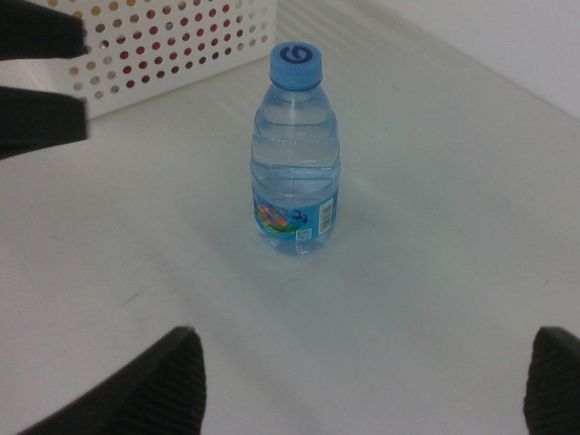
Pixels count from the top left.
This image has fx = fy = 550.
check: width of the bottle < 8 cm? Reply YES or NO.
YES
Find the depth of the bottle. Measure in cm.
approx. 35.4 cm
